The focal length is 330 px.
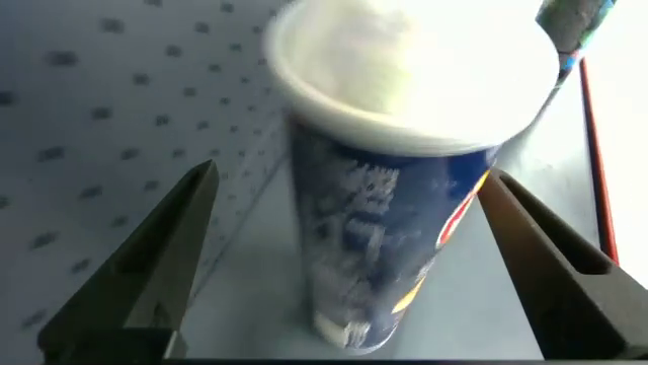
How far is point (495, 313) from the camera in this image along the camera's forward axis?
0.231 meters

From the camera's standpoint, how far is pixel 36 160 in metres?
0.129

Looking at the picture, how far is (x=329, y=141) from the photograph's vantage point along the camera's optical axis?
82mm

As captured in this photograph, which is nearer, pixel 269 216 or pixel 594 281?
pixel 594 281

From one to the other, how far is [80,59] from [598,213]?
366 millimetres

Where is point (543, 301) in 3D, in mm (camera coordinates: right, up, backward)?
(57, -29, -85)

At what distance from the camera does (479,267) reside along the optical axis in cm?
25.3

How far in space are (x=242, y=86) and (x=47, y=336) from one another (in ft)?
0.678

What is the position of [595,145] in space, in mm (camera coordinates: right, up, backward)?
(266, 42, -318)

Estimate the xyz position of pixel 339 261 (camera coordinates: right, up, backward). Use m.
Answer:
(0.006, -0.027, -0.122)

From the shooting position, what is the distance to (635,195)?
0.292m

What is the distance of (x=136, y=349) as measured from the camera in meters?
0.060

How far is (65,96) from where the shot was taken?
13.2 centimetres

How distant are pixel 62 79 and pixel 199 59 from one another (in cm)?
7.9

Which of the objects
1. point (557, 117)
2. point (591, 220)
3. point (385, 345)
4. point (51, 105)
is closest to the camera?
point (51, 105)

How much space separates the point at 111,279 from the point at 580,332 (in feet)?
0.345

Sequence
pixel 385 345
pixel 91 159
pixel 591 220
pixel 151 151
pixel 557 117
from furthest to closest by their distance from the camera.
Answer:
pixel 557 117
pixel 591 220
pixel 385 345
pixel 151 151
pixel 91 159

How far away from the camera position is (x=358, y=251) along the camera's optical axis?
0.371 ft

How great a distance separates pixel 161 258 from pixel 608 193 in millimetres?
356

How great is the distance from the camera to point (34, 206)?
0.133 metres

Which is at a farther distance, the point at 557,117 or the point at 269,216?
the point at 557,117

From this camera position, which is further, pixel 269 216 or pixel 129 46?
pixel 269 216

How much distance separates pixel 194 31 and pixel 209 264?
167 mm
